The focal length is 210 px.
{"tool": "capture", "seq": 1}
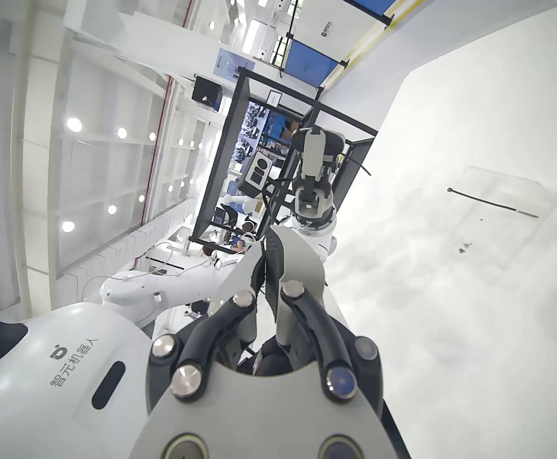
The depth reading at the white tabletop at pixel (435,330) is 27.1 centimeters.
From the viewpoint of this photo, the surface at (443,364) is 24.5 centimeters away.
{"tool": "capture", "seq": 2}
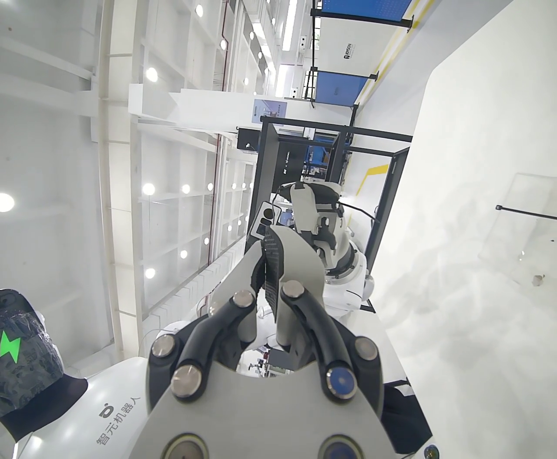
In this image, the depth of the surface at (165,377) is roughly 6.2 centimeters.
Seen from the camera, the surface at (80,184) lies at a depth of 248.9 centimeters.
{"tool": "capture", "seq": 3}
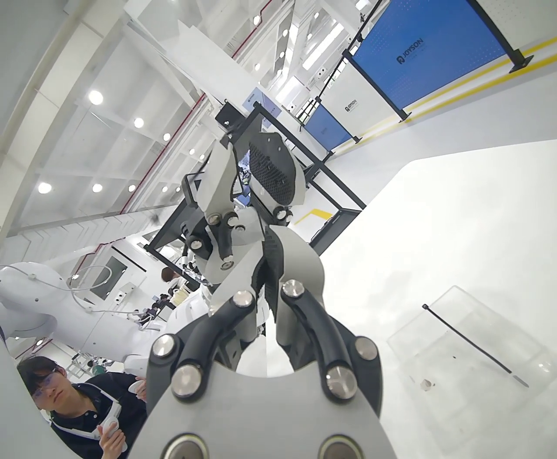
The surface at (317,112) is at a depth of 406.8 centimeters.
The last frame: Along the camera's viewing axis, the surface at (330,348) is 6.5 centimeters out.
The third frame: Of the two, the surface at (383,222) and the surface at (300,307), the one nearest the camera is the surface at (300,307).
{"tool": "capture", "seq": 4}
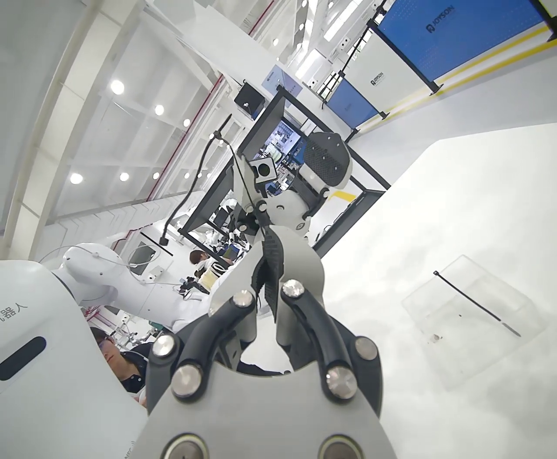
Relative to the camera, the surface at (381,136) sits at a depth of 330.8 centimeters.
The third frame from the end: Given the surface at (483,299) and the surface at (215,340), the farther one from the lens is the surface at (483,299).
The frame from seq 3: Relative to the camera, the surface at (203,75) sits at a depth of 287.7 centimeters.
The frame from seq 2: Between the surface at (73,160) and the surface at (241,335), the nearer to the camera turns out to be the surface at (241,335).
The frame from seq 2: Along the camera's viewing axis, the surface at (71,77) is 216.9 centimeters out.
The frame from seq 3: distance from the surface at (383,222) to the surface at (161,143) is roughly 489.2 centimeters
